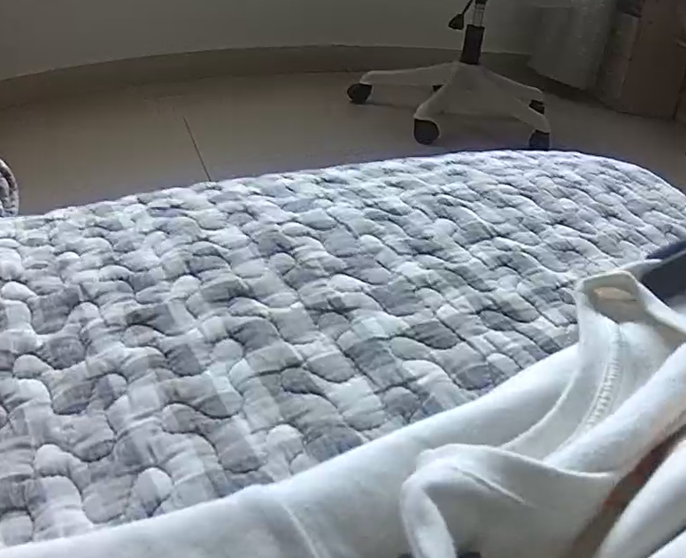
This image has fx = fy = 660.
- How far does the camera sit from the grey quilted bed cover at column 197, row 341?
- 25.2 centimetres.
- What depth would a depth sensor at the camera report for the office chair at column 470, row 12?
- 166.8 centimetres.
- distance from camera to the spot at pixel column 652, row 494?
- 16.1 centimetres.
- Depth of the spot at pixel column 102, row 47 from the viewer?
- 189.9 centimetres.
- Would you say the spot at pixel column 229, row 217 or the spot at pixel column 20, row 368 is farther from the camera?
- The spot at pixel column 229, row 217.
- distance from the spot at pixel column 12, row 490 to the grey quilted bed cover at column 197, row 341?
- 9.3 centimetres.
